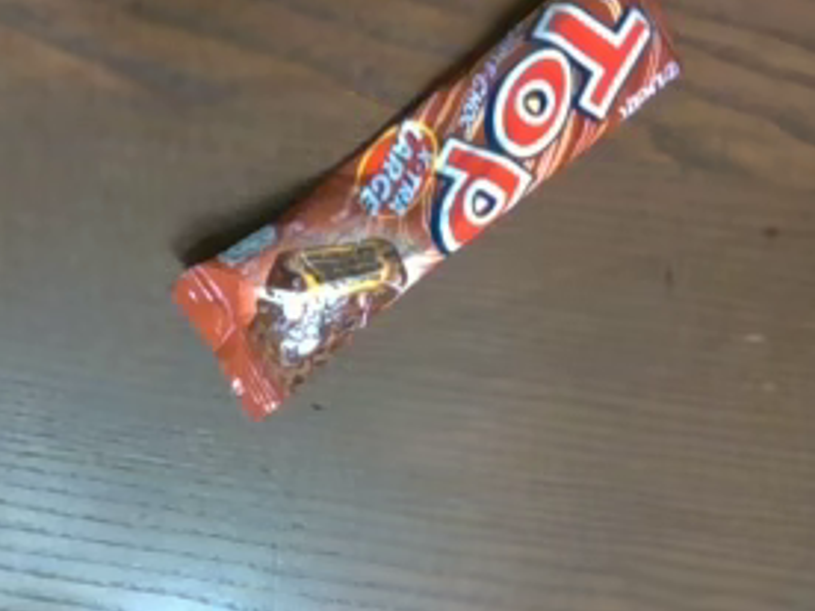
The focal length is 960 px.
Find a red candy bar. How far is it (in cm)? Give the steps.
Pixel: (453, 163)
Edges: (211, 350), (654, 1)
Span in the image = √((654 - 211)² + (350 - 1)²) = 564 px
Physical span ≈ 16.9 cm
Distance = focal length · physical span / span in the image = 960 · 16.9 / 564 = 28.8 cm
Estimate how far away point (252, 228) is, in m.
0.303
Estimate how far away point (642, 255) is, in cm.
31.6
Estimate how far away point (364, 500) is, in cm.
31.9
